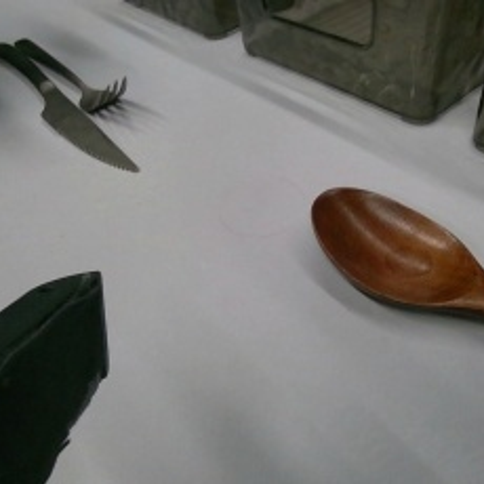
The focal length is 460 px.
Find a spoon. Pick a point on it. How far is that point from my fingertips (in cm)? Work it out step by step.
Where the fingertips would meet: at (313, 279), depth ≈ 11.2 cm
Spoon: at (400, 257), depth ≈ 16.1 cm
Ahead = object depth - fingertip depth = 16.1 - 11.2 = 4.9 cm
Right of the fingertips ≈ 3.5 cm
Down from the fingertips ≈ -0.5 cm
Straight-line distance = √(ahead² + right² + down²) = √(4.9² + 3.5² + (-0.5)²) = 6.0 cm
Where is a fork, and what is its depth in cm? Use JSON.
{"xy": [95, 99], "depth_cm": 28.4}
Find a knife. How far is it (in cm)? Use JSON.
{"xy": [68, 121], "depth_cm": 27.5}
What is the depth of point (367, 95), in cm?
24.6
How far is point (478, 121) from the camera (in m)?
0.207
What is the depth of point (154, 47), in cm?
33.5
